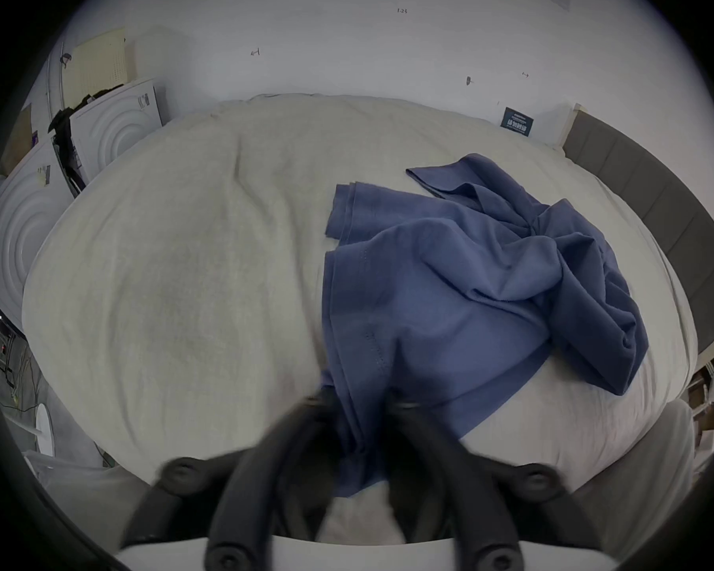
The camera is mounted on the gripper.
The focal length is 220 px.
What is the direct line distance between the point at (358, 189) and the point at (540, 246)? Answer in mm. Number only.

166

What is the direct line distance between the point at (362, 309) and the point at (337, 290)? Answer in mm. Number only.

20

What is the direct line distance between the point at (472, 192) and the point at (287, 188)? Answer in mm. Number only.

200

